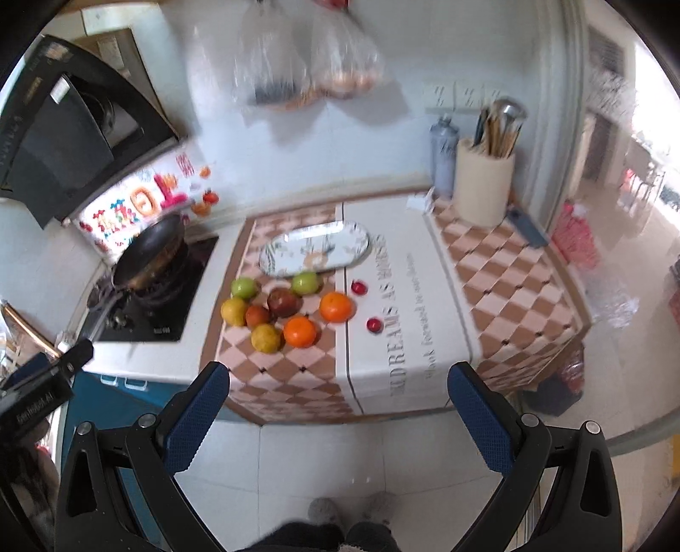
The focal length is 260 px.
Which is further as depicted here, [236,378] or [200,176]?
[200,176]

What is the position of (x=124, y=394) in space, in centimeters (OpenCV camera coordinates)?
(-102.0, 50.7, 85.6)

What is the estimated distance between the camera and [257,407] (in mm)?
596

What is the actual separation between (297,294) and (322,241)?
18.1 cm

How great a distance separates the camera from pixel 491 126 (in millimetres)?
449

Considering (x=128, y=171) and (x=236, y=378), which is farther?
(x=128, y=171)

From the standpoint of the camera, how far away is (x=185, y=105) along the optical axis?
517 mm

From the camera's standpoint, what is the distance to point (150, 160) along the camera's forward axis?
0.557 meters

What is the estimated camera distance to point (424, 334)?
477 millimetres

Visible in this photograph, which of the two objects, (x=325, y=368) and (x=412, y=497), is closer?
(x=325, y=368)

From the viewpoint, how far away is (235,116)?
22.82 inches

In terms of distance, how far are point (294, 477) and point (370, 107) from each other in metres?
1.447

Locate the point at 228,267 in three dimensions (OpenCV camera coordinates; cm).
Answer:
(-32.1, -6.1, 71.3)

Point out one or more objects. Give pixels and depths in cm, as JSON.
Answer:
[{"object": "utensil holder", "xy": [482, 186], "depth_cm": 52.8}, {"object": "spray can", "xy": [443, 155], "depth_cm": 61.4}]

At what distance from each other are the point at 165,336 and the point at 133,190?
59.4 cm

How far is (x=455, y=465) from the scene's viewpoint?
88.0 centimetres

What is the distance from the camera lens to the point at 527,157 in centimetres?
57.7

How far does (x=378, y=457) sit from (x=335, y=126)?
126.2 centimetres
